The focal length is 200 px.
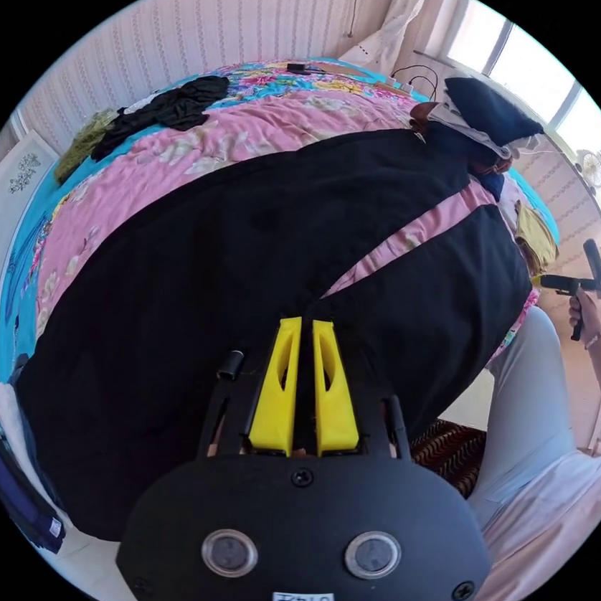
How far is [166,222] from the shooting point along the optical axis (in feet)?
0.834

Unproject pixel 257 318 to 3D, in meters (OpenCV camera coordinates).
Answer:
(-0.048, 0.019, 0.221)

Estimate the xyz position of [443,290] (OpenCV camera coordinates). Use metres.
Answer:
(0.205, -0.019, 0.247)

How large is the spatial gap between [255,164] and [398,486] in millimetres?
418

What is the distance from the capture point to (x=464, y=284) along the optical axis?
0.809 feet

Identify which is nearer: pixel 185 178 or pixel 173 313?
pixel 173 313

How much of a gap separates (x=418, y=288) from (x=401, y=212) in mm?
137

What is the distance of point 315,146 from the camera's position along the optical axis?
0.342m

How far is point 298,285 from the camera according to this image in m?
0.239

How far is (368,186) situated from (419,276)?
0.172 metres

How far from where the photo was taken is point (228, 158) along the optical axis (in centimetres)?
34.1

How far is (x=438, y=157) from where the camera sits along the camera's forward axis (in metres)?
0.371

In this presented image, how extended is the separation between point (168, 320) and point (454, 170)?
644 mm

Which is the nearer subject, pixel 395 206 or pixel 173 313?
pixel 173 313

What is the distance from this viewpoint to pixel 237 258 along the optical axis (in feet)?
0.781

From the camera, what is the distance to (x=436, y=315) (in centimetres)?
23.0

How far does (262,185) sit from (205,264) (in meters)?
0.160

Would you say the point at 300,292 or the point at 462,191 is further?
the point at 462,191

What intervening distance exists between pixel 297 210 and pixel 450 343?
0.280 metres

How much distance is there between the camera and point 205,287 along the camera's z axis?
0.734 ft

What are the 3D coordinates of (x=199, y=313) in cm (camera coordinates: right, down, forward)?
(-11.4, 1.2, 21.3)
